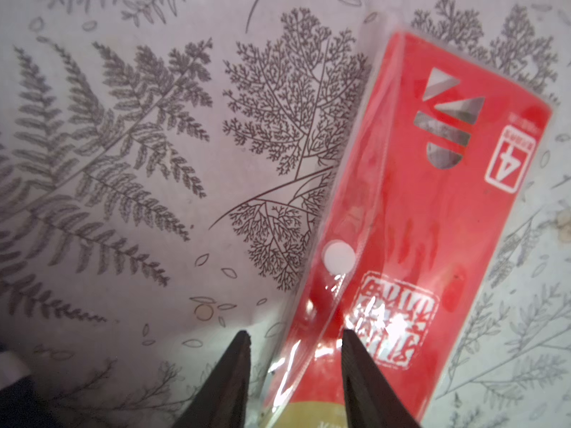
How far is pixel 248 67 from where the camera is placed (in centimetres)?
9.2

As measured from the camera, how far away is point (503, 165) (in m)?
0.096

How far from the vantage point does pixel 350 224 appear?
0.099 m

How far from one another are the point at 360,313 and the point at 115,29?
0.456 ft

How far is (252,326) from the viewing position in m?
0.107

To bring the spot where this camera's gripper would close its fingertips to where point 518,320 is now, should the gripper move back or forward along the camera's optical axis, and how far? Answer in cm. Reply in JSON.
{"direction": "forward", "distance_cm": 2.0}

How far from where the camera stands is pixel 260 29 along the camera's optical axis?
0.296ft

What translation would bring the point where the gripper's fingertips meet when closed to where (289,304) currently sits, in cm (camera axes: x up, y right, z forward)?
(1.1, -0.1, 1.1)

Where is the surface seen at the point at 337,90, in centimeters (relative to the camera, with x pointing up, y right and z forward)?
(4.7, 2.1, 9.5)

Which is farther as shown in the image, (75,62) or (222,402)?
(75,62)

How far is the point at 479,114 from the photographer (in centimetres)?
9.2

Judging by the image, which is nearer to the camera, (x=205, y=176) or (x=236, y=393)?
(x=236, y=393)

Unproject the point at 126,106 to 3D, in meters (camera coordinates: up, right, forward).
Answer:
(0.038, -0.059, 0.091)

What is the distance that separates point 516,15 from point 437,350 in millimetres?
141

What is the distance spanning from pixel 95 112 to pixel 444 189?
13.8 centimetres

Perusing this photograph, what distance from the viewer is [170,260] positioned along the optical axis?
0.331 ft

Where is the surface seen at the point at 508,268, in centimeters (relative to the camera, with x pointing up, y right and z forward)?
(-2.4, 10.7, 11.1)

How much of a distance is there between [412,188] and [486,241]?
0.042 meters

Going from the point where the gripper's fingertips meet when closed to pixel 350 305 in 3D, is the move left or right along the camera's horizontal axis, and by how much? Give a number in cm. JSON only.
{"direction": "right", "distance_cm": 2.4}

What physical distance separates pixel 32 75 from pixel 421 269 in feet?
0.534

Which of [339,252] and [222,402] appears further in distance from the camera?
[339,252]

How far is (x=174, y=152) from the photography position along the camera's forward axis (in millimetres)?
95

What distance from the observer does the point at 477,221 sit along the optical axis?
0.099 metres

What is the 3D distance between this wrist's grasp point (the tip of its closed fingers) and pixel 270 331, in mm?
16

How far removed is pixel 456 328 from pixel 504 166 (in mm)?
71
